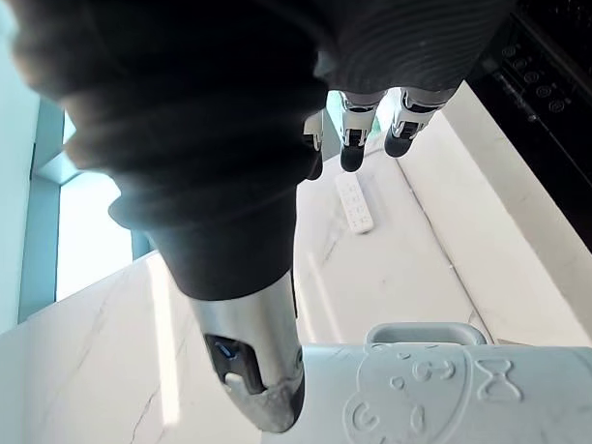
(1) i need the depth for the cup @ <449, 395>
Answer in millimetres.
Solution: 81 mm
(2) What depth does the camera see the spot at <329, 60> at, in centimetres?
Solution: 6.4 cm
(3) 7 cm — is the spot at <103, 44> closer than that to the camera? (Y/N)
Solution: Y
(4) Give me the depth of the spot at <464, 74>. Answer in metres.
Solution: 0.094 m
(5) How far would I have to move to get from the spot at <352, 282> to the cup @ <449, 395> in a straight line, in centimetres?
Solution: 62.8 cm
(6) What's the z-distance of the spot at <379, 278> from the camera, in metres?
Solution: 0.683 m
